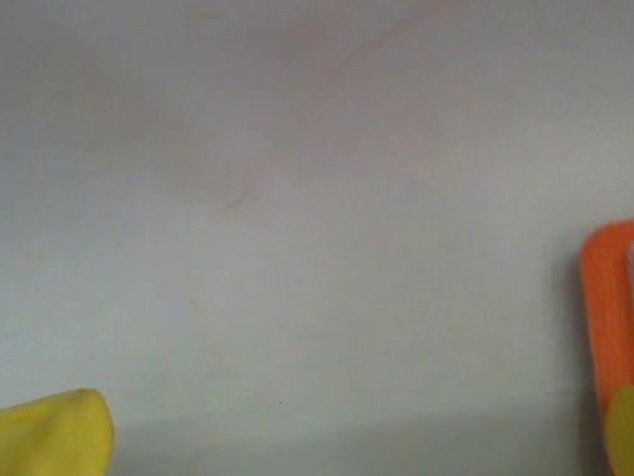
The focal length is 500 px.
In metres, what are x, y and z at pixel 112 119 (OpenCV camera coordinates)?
(-0.049, -0.029, 0.121)

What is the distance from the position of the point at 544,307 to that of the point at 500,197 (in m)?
0.026

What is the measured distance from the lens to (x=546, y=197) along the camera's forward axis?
0.106 m

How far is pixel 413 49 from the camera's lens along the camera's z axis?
11.0 cm

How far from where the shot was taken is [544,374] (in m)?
0.107

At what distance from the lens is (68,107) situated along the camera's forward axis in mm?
123

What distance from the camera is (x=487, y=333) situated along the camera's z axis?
10.8 cm

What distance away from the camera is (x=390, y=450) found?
112 millimetres

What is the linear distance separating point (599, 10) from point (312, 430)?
114 millimetres

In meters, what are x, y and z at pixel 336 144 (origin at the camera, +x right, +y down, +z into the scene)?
(0.005, -0.021, 0.113)

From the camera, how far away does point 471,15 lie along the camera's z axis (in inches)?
4.24

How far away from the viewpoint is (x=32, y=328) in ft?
0.411

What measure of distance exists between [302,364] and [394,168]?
5.0 centimetres

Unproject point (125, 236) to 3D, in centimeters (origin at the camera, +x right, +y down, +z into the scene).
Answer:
(-4.6, -0.1, 12.1)

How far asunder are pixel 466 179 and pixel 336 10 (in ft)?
0.160

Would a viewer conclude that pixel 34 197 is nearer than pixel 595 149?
No

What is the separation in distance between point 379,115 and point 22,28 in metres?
0.091

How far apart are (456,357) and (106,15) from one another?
0.115 m

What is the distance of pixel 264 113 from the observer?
115mm
